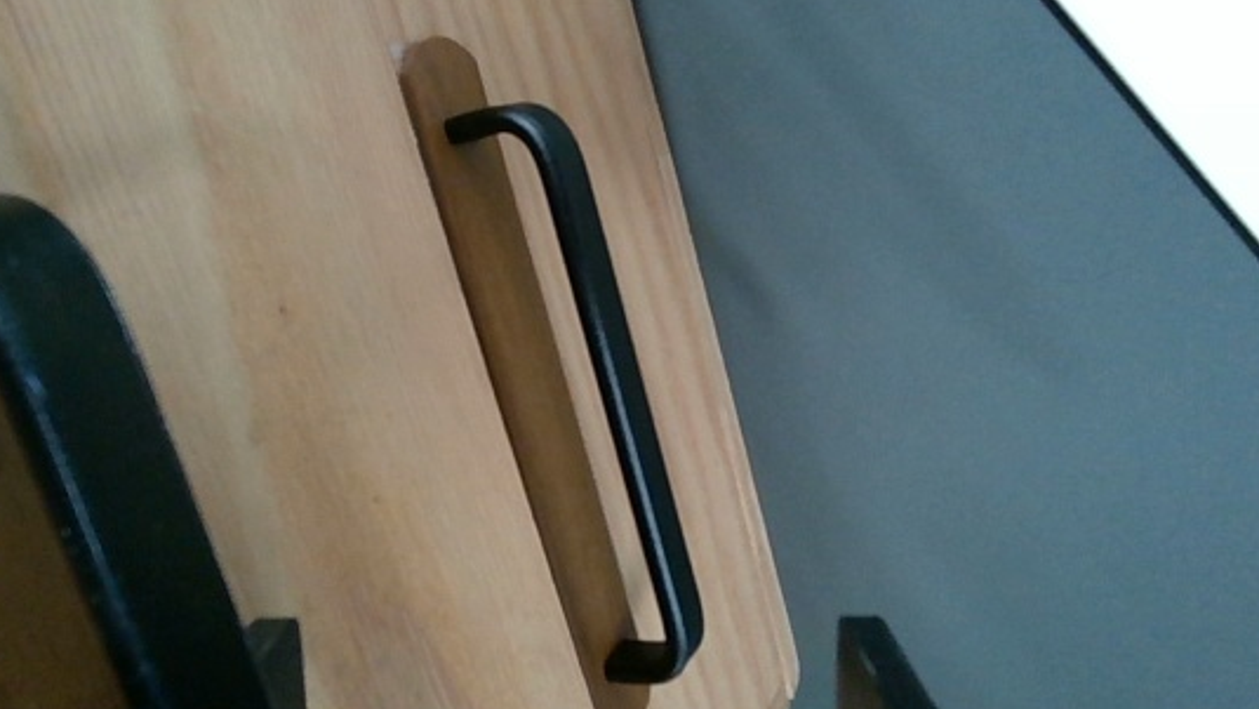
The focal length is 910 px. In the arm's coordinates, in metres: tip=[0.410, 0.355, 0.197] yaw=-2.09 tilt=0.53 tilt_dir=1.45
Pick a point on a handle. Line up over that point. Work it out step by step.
Handle: pixel (3, 260)
Spot straight below the gripper: (561, 632)
Offset right in the picture ≈ -0.026 m
Offset up in the picture ≈ 0.077 m
Picture right, in the arm's axes = (cos(yaw), sin(yaw)) = (cos(-2.09), sin(-2.09)) = (-0.496, -0.868)
Picture up, in the arm's axes = (-sin(yaw), cos(yaw)) = (0.868, -0.496)
Move = offset right × picture right + offset up × picture up = -0.026 × (-0.496, -0.868) + 0.077 × (0.868, -0.496) = (0.080, -0.016) m
Target = tip + move = (0.410, 0.355) + (0.080, -0.016) = (0.490, 0.339) m
Distance to move = √(0.080² + (-0.016)²) = 0.082 m
Lined up before moving (within 0.02 m)? 0.082 ≥ 0.02, so no
